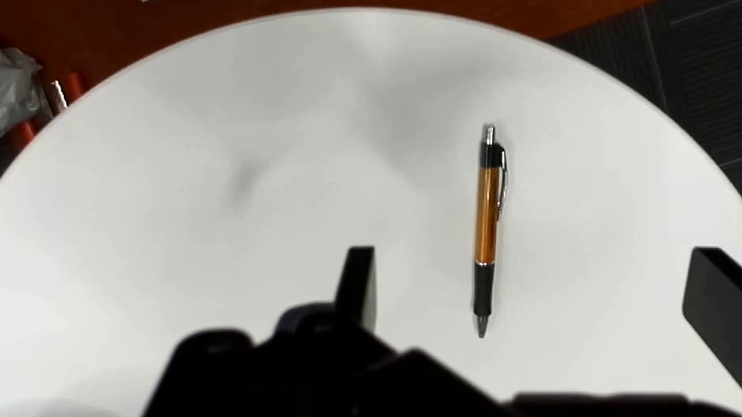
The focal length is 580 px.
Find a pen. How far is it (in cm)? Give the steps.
Location: (487, 220)
Edge pixels: (480, 337), (495, 137)
Apparent size = √((495 - 480)² + (337 - 137)²) = 201 px
Actual size ≈ 13.6 cm
Distance = focal length × actual size / apparent size = 580 × 13.6 / 201 = 39.2 cm
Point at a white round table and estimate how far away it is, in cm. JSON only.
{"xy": [173, 272], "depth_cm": 37.2}
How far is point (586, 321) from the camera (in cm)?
40.5
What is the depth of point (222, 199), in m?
0.36
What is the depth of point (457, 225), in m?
0.38
